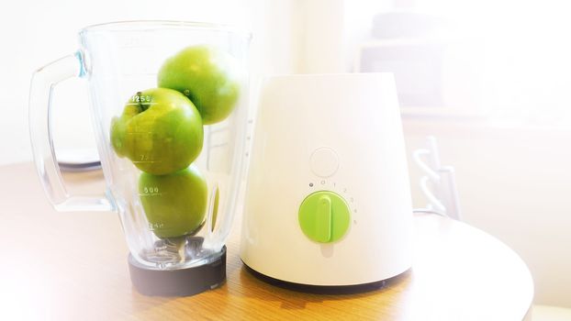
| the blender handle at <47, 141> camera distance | 584 mm. |
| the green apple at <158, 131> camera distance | 533 mm. |
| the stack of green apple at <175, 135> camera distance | 533 mm. |
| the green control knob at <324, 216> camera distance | 566 mm. |
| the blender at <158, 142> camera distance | 536 mm. |
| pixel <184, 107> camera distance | 536 mm. |
